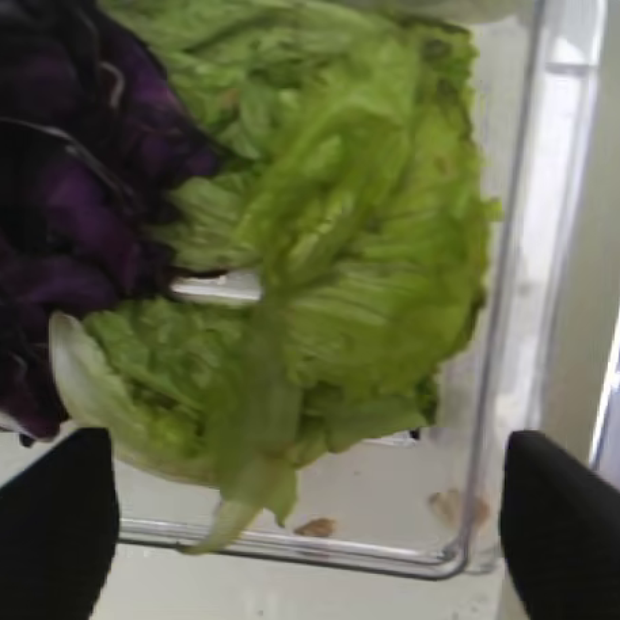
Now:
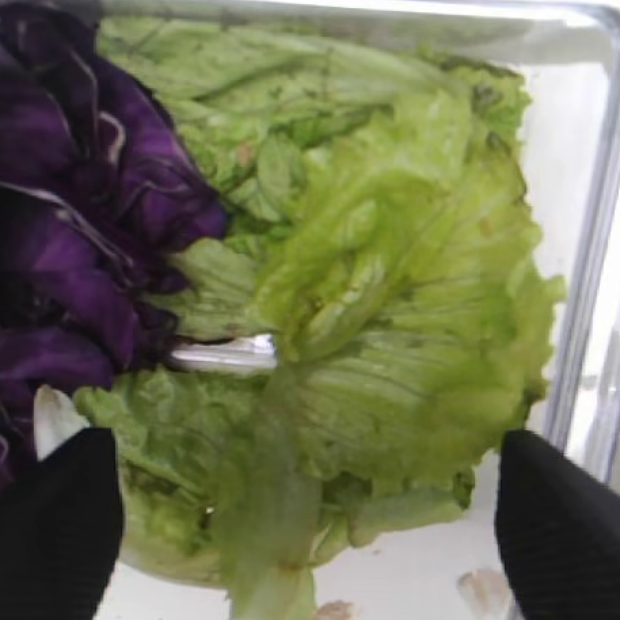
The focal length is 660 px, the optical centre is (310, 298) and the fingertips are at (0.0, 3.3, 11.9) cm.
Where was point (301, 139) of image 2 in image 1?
[277, 84]
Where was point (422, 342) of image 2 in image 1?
[389, 271]
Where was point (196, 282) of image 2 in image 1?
[189, 217]
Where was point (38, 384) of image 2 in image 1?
[52, 309]
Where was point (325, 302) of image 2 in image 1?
[304, 234]
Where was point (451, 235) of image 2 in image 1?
[409, 170]
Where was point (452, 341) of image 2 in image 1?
[414, 268]
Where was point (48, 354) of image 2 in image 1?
[60, 279]
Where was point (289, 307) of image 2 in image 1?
[270, 235]
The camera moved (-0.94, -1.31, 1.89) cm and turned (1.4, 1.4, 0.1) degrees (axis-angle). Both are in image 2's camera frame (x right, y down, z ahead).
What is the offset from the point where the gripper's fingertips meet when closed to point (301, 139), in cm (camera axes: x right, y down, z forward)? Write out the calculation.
Same point in image 1: (277, 84)
Lens distortion: small
Corrected for the turn = (277, 84) rotated by (-1.4, -1.4, -0.1) degrees = (261, 101)
Disparity in x = 261 - 301 = -40 px
Pixels from centre = 261 - 310 = -49 px
Depth = (focal length * move right - pixels from centre * move ahead) / disparity = (660 * (-0.94) - (-49) * 1.89) / (-40) = (-620.4 - (-92.61)) / (-40) = -527.79 / (-40) = 13.2 cm
Right of the camera = (x - centre x) * depth / focal length = (301 - 310) * 13.2 / 660 = -0.2 cm
Down from the camera = (y - centre y) * depth / focal length = (139 - 298) * 13.2 / 660 = -3.2 cm
Offset = (right, down, depth) - fingertips = (-0.2, -3.2, 13.2) - (0.0, 3.3, 11.9) = (-0.2, -6.5, 1.3) cm
Between the fingers? no
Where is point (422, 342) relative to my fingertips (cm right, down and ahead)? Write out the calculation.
Same point in image 1: (389, 271)
Lens distortion: small
Corrected for the turn = (389, 271) rotated by (-1.4, -1.4, -0.1) degrees = (373, 287)
Disparity in y = 287 - 342 = -55 px
Pixels from centre = 287 - 298 = -11 px
Depth = (focal length * move down - pixels from centre * move ahead) / disparity = (660 * (-1.31) - (-11) * 1.89) / (-55) = (-864.6 - (-20.79)) / (-55) = -843.81 / (-55) = 15.3 cm
Right of the camera = (x - centre x) * depth / focal length = (422 - 310) * 15.3 / 660 = 2.6 cm
Down from the camera = (y - centre y) * depth / focal length = (342 - 298) * 15.3 / 660 = 1.0 cm
Offset = (right, down, depth) - fingertips = (2.6, 1.0, 15.3) - (0.0, 3.3, 11.9) = (2.6, -2.3, 3.4) cm
Between the fingers? no
